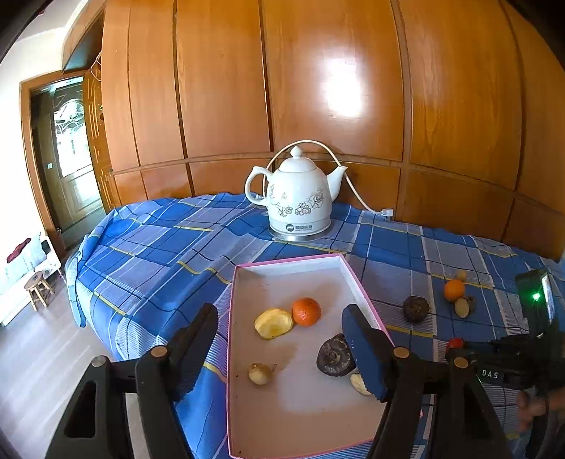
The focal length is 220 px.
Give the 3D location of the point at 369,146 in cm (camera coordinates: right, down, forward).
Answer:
(22.9, -22.3, 53.1)

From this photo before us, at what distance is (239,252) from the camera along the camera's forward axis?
0.46m

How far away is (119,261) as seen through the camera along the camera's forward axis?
0.47 m

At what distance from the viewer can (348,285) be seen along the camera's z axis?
344mm

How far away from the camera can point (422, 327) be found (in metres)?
0.26

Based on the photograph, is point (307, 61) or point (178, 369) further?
point (307, 61)

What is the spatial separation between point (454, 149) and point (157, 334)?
0.76 m

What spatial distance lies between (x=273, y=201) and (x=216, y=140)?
0.40 meters

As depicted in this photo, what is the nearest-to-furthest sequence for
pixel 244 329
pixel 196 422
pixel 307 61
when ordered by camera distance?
pixel 196 422
pixel 244 329
pixel 307 61

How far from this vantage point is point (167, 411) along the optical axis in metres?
0.04

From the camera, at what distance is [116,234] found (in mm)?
615

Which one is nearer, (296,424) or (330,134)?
(296,424)

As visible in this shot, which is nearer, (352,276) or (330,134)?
(352,276)

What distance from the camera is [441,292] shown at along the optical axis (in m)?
0.31

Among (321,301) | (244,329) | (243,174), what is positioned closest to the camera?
(244,329)

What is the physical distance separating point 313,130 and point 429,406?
2.105ft

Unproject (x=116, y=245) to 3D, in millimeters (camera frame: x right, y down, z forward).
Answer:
(-515, 37, 547)

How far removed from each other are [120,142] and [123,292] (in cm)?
102.1

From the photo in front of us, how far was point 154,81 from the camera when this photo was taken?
2.210 feet

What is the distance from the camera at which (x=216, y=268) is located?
15.47 inches

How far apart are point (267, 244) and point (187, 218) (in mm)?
337

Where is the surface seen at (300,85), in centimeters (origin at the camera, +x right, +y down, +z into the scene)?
(5.2, -40.3, 52.3)

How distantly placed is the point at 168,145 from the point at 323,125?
0.64 meters
